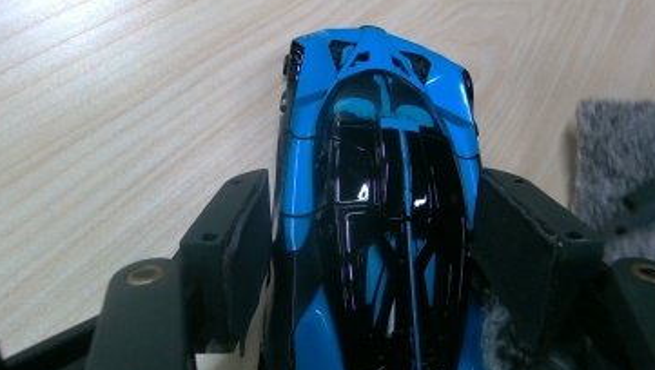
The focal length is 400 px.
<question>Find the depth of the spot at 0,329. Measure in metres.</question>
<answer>0.105 m</answer>
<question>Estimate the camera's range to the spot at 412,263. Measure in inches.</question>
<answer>3.5 in</answer>
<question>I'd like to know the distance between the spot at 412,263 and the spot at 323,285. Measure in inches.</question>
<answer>0.8 in</answer>
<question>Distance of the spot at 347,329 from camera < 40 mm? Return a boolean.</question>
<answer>false</answer>
